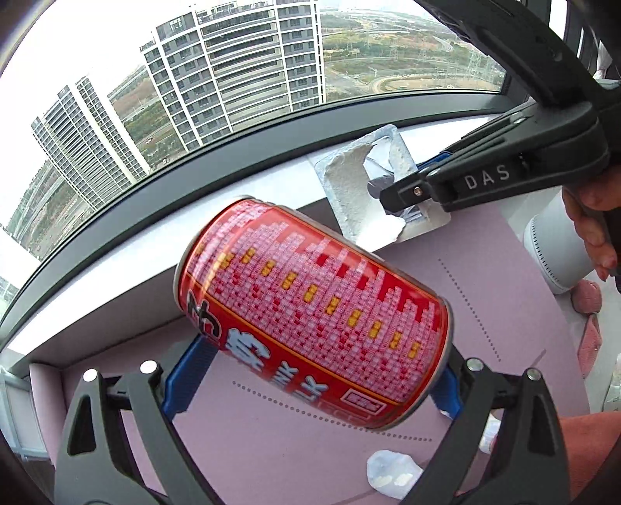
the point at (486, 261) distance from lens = 52 cm
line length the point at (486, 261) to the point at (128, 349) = 99 cm
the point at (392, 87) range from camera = 59 cm
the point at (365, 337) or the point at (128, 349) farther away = the point at (128, 349)
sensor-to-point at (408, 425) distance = 36 cm
